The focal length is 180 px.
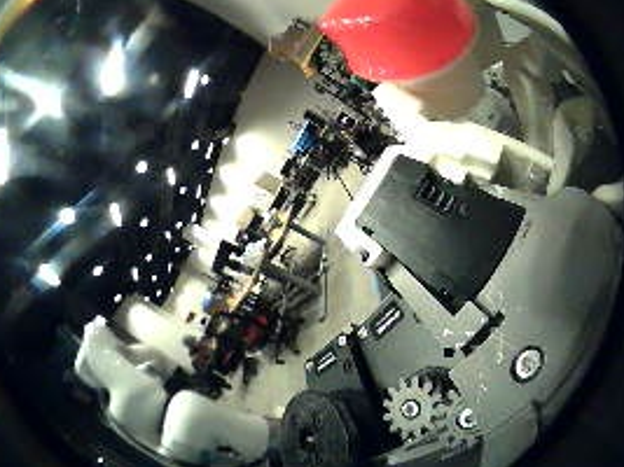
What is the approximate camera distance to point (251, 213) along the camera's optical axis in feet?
17.99

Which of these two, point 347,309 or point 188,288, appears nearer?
point 347,309

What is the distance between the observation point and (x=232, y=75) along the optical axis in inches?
136.29

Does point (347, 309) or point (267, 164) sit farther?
point (267, 164)

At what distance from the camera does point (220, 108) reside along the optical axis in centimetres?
403.6

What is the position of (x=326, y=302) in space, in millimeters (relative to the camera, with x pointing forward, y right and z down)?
(1843, 153, 735)

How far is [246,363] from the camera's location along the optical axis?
8.216 feet

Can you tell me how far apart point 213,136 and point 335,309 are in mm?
5757

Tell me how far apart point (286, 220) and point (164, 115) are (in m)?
3.65

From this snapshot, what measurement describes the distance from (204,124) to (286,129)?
2405 mm

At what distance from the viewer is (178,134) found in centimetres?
325.6

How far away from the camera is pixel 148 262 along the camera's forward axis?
14.646 ft

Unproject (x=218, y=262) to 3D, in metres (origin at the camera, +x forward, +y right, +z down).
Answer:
(2.031, -1.150, 0.382)

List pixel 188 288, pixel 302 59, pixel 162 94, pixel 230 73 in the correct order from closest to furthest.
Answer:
1. pixel 302 59
2. pixel 162 94
3. pixel 230 73
4. pixel 188 288

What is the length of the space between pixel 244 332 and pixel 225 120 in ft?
19.10

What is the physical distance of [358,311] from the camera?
4.556 feet

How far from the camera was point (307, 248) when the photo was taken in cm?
308.2

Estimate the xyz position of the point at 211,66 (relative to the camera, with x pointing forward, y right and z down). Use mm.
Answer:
(2643, -2336, -3897)

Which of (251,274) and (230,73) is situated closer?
(251,274)

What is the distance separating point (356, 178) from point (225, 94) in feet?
14.92

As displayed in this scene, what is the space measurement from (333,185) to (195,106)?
12.984ft

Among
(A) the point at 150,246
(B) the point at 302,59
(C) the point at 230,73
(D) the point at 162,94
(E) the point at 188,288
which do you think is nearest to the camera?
(B) the point at 302,59

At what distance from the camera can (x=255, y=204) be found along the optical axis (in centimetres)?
600.6
